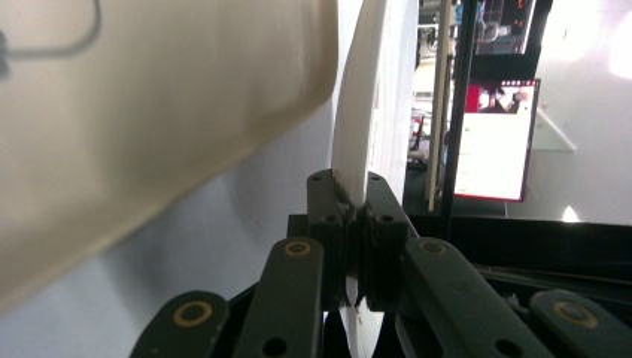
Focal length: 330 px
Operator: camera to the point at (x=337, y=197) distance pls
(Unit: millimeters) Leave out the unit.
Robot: 93
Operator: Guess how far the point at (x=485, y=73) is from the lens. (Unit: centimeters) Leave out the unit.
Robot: 148.3
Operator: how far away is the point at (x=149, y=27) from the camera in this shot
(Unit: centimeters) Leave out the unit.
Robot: 9.0
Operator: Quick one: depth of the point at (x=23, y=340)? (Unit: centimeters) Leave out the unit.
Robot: 7.2
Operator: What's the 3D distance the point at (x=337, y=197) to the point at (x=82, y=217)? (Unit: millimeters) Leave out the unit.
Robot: 65
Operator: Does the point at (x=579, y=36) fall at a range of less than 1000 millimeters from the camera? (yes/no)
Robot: no
